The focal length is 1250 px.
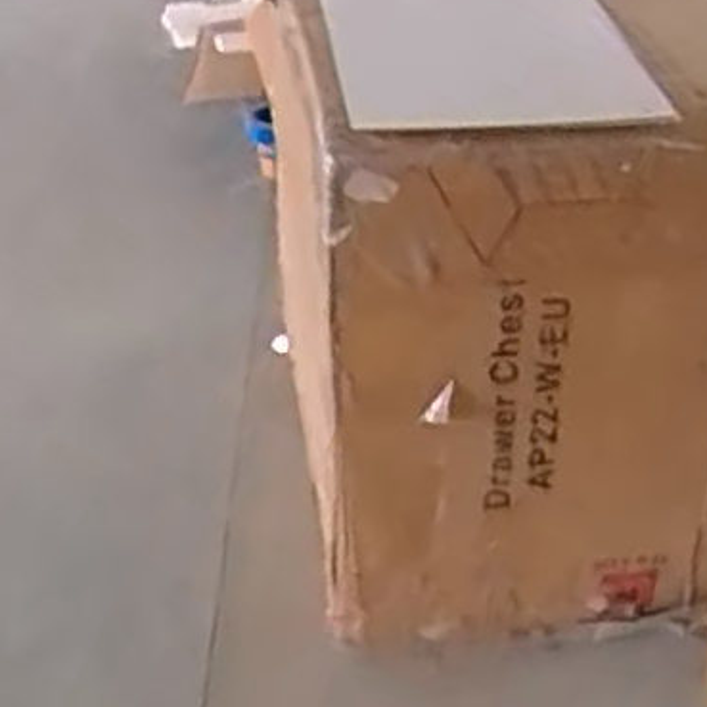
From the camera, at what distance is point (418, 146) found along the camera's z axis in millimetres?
1236

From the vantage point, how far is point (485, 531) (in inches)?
59.99

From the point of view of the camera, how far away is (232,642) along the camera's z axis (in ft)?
5.725

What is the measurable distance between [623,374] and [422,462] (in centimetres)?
25.5

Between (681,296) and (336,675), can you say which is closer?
(681,296)

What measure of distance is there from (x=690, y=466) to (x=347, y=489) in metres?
0.425

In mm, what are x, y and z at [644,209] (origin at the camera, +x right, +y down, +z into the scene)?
(308, -152, 1297)

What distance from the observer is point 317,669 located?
5.363ft

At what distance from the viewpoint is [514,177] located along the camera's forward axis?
1265 mm

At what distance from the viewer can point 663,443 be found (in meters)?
1.490

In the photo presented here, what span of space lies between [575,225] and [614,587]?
0.532 m

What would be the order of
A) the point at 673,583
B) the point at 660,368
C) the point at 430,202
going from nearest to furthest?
the point at 430,202, the point at 660,368, the point at 673,583

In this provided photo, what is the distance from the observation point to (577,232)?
1.316m

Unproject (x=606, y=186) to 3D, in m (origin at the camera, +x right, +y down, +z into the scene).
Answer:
(0.264, -0.174, 1.282)

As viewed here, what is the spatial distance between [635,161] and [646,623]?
0.669 metres

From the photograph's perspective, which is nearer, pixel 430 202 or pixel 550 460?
pixel 430 202

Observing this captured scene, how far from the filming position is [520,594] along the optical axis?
1.575m

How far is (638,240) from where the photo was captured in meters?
1.316

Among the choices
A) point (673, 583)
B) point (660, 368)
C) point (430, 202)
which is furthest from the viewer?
point (673, 583)

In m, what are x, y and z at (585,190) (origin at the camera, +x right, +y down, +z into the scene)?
(0.242, -0.169, 1.283)

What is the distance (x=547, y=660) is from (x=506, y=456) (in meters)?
0.320

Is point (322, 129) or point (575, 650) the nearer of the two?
point (322, 129)

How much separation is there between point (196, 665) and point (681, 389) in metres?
0.779
